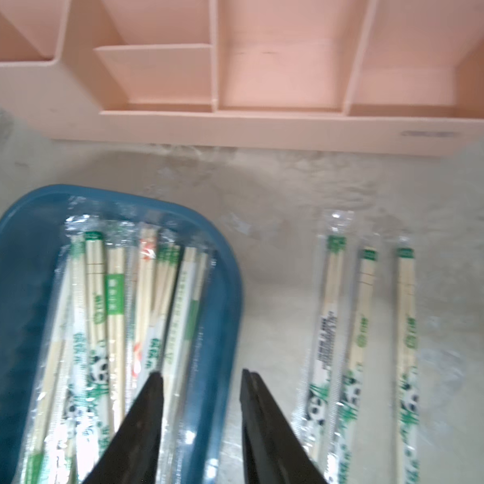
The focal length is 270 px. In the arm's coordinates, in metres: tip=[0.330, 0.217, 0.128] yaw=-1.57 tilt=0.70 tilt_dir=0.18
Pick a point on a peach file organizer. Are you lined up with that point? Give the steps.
Peach file organizer: at (282, 84)
Where the gripper would land if it went straight down: (217, 367)
Gap right in the image: about 0.044 m
Gap up in the image: about 0.171 m
Image right, in the arm's axes = (cos(yaw), sin(yaw)) = (cos(-1.57), sin(-1.57)) = (0.001, -1.000)
Image up, in the arm's axes = (-sin(yaw), cos(yaw)) = (1.000, 0.001)
Move = gap right * image right + gap up * image up = 0.044 * (0.001, -1.000) + 0.171 * (1.000, 0.001) = (0.171, -0.044) m
Goal = tip + move = (0.330, 0.217) + (0.171, -0.044) = (0.501, 0.173) m
Length of the move = sqrt(0.171^2 + (-0.044)^2) = 0.177 m
Lined up (within 0.02 m)? 0.177 >= 0.02, so no
